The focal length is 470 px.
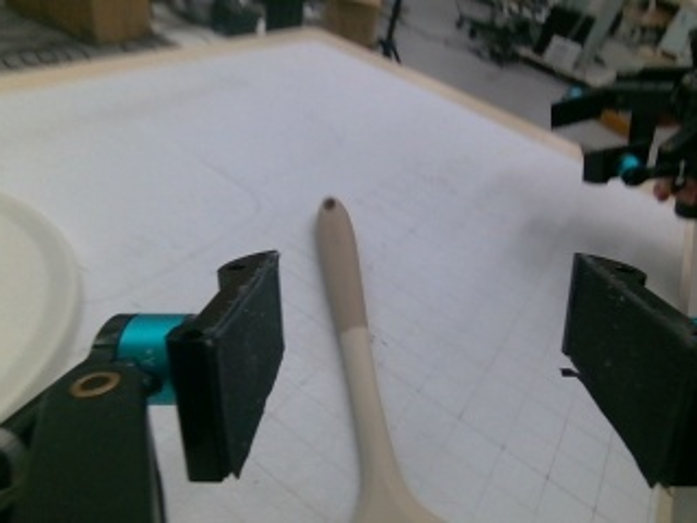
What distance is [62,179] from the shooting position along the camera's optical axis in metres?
0.312

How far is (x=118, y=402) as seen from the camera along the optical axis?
6.2cm

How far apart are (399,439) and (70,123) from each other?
0.329 meters

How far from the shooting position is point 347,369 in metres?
0.241

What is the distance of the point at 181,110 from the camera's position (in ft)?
1.351

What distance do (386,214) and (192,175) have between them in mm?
142

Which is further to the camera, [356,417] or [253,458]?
[356,417]

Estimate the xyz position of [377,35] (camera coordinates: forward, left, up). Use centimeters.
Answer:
(250.8, -16.0, 120.3)

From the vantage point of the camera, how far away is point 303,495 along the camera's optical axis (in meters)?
0.192

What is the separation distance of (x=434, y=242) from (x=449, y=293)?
52mm

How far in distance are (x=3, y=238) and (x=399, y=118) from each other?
0.363 meters

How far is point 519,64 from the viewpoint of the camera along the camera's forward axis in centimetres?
309.6

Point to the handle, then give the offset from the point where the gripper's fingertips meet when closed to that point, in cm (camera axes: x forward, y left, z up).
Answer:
[347, 317], offset (15.0, 1.7, -2.3)

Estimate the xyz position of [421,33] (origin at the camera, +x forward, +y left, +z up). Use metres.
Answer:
(3.121, -0.491, 1.521)

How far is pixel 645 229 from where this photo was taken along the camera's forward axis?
16.72 inches

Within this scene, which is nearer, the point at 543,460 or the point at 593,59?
the point at 543,460

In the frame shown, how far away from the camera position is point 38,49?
72.65 inches

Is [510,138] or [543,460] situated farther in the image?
[510,138]
